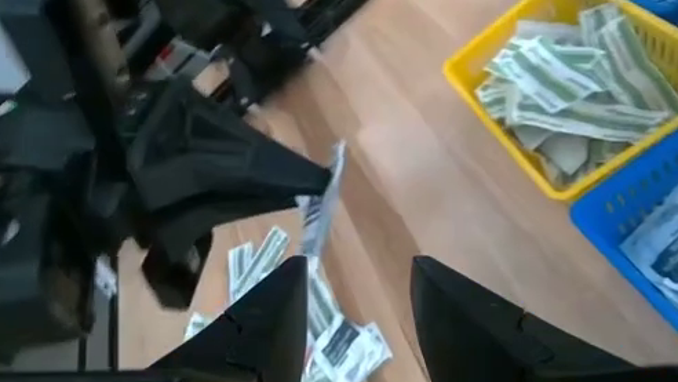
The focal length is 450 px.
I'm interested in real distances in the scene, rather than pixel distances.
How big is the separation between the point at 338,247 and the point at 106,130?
27.6 centimetres

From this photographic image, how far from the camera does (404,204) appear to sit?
1.301 feet

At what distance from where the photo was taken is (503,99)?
0.328 metres

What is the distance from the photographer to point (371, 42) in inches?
20.48

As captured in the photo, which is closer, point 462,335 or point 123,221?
point 462,335

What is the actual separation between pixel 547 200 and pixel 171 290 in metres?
0.261

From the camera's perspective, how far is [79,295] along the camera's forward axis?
171 mm

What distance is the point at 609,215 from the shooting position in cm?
26.5

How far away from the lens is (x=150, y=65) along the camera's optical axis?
2.898 feet

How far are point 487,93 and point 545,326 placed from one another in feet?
1.002

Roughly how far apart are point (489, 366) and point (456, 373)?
0.043 ft

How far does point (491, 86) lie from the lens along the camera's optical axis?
1.152 feet

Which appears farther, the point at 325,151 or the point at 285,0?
the point at 285,0

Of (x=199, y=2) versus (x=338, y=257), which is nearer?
(x=338, y=257)

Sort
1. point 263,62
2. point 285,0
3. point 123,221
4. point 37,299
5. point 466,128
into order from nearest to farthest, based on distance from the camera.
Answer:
point 37,299
point 123,221
point 466,128
point 263,62
point 285,0

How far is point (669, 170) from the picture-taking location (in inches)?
10.05

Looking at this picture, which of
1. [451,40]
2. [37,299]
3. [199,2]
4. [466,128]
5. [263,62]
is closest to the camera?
[37,299]

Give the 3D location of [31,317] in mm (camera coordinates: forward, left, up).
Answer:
(149, 107, -44)

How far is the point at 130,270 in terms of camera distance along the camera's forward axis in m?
0.615

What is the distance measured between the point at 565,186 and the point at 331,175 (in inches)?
7.60

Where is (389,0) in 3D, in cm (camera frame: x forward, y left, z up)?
(53.3, -5.9, 22.7)

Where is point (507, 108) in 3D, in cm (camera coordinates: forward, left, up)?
(30.9, -11.5, 5.7)

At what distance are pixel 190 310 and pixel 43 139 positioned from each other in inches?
14.28
